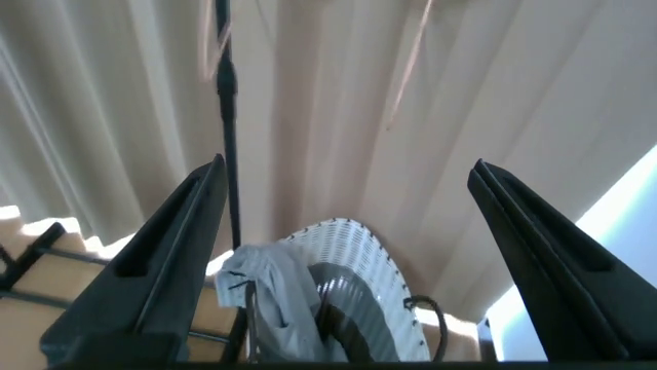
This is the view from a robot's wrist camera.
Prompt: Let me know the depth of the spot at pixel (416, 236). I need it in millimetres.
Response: Looks like 1010 millimetres.

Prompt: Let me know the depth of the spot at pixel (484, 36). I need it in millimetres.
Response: Looks like 596 millimetres.

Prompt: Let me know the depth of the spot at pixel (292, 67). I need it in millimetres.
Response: Looks like 682 millimetres.

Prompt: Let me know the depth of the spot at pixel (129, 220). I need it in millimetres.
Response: Looks like 1052 millimetres.

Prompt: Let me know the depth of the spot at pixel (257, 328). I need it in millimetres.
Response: Looks like 579 millimetres.

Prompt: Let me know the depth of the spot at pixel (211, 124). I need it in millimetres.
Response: Looks like 805 millimetres.

